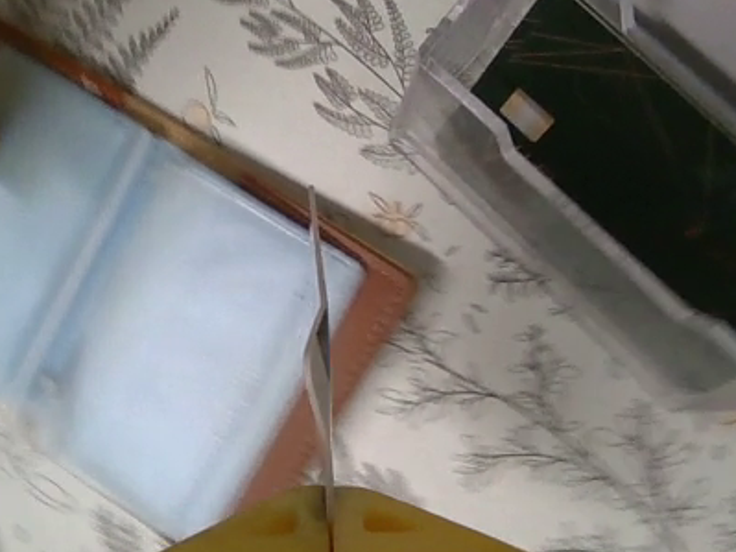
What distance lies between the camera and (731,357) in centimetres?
17.8

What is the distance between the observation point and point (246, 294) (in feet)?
0.63

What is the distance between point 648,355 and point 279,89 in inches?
4.73

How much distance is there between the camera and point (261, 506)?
8.4cm

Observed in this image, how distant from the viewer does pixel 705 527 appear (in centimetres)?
19.0

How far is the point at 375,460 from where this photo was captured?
0.20 m

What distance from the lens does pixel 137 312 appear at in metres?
0.20

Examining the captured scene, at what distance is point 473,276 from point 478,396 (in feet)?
0.11

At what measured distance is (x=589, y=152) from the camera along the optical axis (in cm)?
15.6

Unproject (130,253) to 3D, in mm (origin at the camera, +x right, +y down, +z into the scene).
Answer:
(-67, -6, 199)

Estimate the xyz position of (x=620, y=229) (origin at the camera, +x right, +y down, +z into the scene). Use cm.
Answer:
(5.5, -1.0, 16.2)

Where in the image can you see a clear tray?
(452, 111)

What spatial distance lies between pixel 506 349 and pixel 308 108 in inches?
3.32

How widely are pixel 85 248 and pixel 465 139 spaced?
4.36 inches

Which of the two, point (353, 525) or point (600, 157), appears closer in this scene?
point (353, 525)

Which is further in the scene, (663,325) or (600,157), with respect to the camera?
(663,325)

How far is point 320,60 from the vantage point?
19.5 cm

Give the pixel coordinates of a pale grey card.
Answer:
(320, 342)

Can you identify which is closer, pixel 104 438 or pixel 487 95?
pixel 487 95
